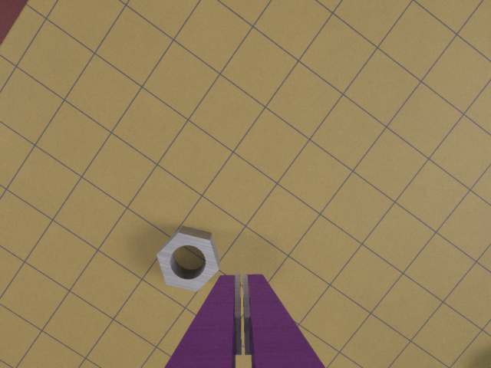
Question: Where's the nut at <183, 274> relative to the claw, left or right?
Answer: Left.

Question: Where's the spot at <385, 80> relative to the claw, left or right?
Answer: Right.

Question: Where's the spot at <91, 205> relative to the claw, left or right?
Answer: Left.

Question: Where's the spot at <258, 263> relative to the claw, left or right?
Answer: Right.

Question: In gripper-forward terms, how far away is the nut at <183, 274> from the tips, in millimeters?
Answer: Around 170 millimeters.

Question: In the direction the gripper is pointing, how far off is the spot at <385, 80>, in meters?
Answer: Around 0.179 meters.

